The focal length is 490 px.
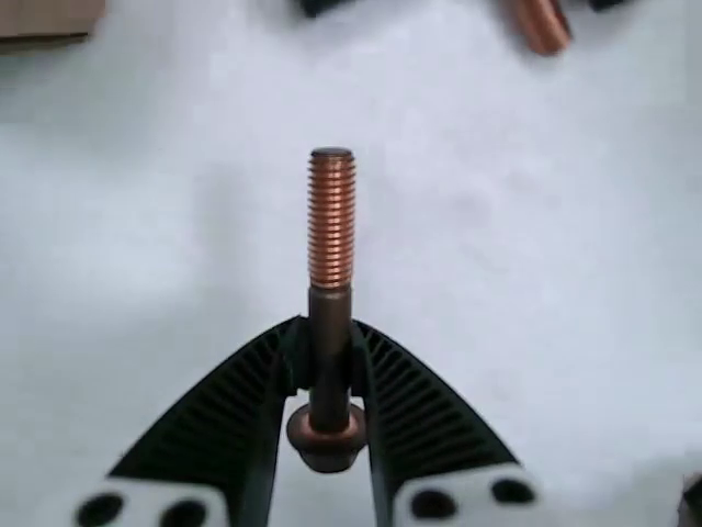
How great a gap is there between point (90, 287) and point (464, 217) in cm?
12.2

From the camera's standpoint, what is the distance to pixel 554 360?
0.611ft

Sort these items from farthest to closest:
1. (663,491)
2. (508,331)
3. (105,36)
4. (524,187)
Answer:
(663,491) → (508,331) → (524,187) → (105,36)

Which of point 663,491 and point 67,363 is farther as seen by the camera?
point 663,491

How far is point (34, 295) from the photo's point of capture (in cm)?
16.0

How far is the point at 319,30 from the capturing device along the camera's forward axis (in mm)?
131

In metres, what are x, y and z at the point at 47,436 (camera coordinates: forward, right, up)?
(0.185, -0.114, -0.065)

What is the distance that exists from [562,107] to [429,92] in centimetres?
4.0

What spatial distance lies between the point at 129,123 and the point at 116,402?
0.10 meters

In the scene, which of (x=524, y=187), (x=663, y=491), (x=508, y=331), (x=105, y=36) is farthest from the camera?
(x=663, y=491)

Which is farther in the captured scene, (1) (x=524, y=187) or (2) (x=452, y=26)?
(1) (x=524, y=187)

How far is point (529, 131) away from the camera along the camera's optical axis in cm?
14.7

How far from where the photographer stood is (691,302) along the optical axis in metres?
0.18

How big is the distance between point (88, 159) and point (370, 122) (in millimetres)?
82

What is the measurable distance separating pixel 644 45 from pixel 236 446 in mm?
148

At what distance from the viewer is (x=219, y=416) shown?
95mm

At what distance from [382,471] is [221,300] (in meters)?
0.10

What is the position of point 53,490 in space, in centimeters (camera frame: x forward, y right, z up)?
(19.7, -11.9, -9.0)

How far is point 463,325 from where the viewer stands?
0.18 metres

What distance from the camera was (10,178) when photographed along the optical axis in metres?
0.14

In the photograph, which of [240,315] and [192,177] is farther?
[240,315]

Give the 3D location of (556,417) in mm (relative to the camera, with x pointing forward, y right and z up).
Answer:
(198, 82, -62)

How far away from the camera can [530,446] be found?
0.20m
